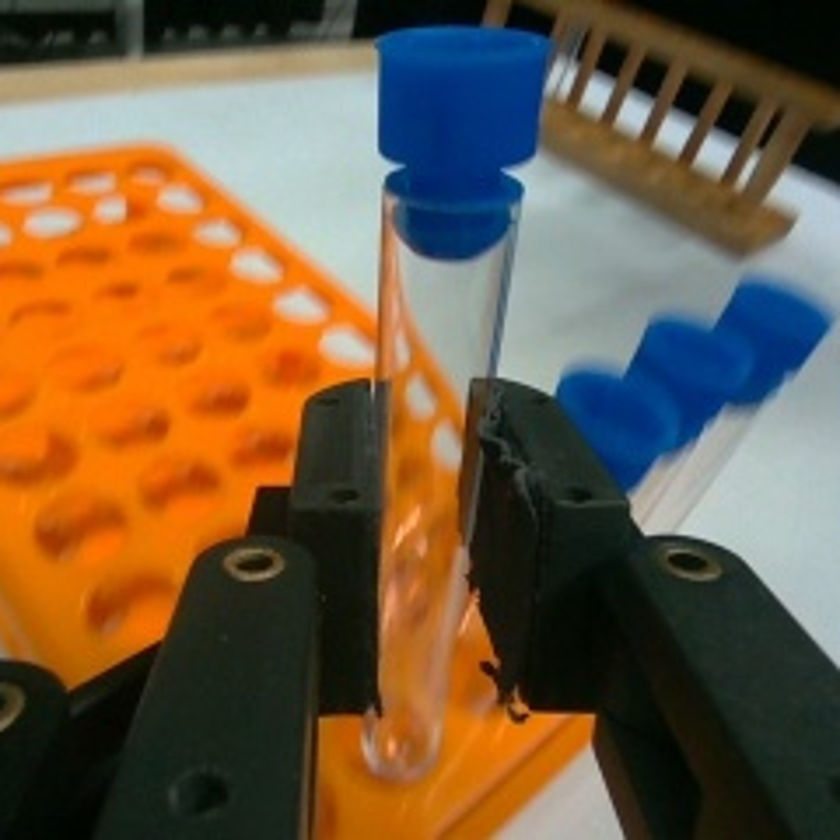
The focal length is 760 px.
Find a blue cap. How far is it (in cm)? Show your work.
Location: (771, 316)
Edge pixels: (722, 312), (795, 367)
Apparent size = √((795 − 722)² + (367 − 312)²) = 91 px
Actual size ≈ 1.5 cm
Distance from the camera = focal length × actual size ÷ apparent size = 760 × 1.5 ÷ 91 = 12.5 cm
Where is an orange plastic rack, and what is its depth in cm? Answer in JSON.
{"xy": [92, 334], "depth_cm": 19.6}
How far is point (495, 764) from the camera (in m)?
0.14
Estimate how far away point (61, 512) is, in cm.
15.4
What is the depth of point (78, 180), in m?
0.26
